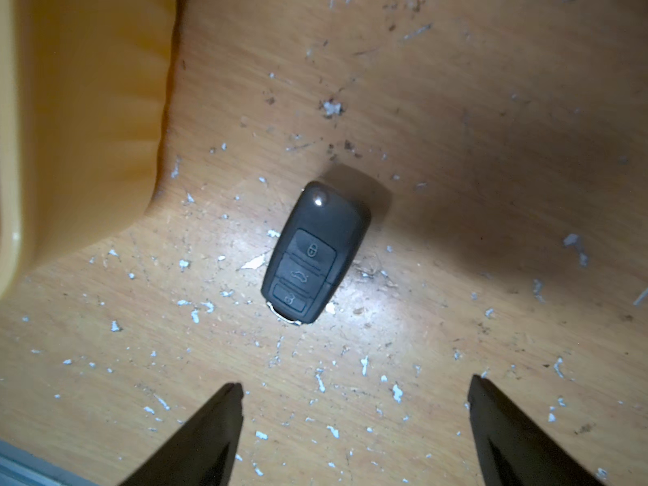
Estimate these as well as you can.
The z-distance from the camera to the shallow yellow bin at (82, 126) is 0.088 m.
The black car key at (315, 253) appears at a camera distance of 0.118 m.
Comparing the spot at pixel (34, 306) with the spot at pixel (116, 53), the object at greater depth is the spot at pixel (34, 306).
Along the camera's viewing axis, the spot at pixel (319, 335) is 0.151 m out.
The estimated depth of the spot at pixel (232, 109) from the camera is 0.125 m.
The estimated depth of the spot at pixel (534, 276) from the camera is 0.117 m.
